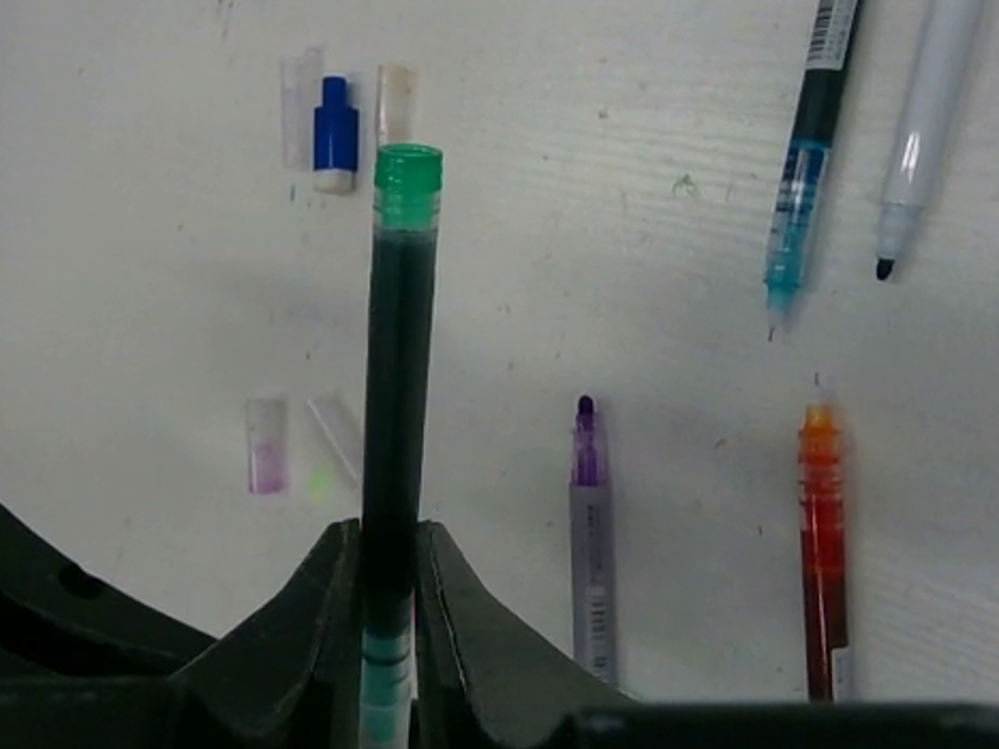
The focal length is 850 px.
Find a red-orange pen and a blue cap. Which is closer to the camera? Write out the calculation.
Red-orange pen: pixel (818, 452), depth: about 20.1 cm
Blue cap: pixel (332, 120), depth: about 29.6 cm
Compare the depths: 20.1 < 29.6
Answer: red-orange pen
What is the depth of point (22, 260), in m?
0.490
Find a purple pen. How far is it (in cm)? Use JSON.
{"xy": [589, 484], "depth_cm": 24.3}
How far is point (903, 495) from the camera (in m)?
0.193
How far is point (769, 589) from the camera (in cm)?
21.5
